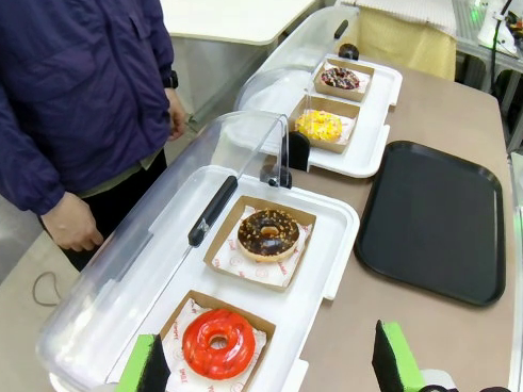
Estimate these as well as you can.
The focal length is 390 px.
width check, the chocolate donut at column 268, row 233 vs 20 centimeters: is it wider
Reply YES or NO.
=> NO
